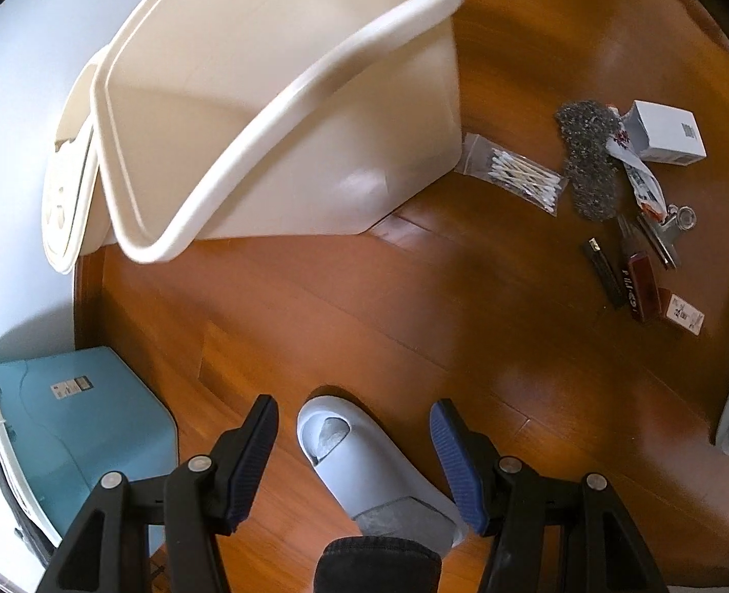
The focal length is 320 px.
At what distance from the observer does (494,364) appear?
1.009 feet

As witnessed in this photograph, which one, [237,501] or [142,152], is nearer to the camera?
[237,501]

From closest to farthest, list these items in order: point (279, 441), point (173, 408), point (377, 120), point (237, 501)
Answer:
1. point (237, 501)
2. point (377, 120)
3. point (279, 441)
4. point (173, 408)

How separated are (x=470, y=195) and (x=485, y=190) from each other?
0.055 feet

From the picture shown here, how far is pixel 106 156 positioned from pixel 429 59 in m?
0.18

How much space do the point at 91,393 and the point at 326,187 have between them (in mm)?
657

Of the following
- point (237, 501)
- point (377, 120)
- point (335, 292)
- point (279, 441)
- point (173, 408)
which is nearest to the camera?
point (237, 501)

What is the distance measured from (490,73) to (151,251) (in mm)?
358

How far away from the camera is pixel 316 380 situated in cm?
38.8

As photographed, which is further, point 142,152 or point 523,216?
point 523,216

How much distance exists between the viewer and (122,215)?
0.390 ft

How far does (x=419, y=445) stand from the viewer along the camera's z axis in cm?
34.9

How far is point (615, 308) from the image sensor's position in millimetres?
251

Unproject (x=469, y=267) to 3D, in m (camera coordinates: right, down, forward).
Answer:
(0.106, -0.031, 0.305)

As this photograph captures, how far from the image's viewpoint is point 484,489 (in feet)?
0.22

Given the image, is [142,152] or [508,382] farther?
[508,382]

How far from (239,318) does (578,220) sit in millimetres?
440

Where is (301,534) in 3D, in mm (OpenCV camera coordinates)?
(-112, 436, 452)

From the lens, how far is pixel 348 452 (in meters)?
0.33

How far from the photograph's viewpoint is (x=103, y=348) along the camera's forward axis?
0.60m

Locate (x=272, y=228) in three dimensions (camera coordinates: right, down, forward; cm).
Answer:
(-5.6, -4.3, 18.7)

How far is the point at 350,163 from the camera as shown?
0.550ft

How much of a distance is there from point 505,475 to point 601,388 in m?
0.30
